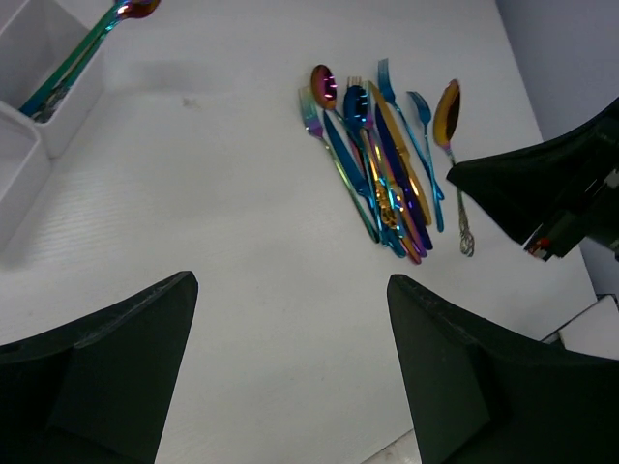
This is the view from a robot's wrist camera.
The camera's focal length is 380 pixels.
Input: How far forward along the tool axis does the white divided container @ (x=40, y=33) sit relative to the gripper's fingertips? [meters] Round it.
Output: 0.23 m
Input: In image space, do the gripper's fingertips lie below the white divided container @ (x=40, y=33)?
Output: yes
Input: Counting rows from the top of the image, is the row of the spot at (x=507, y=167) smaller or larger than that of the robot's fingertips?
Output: smaller
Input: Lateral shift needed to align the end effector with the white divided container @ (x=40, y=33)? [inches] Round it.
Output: 8 in to the left
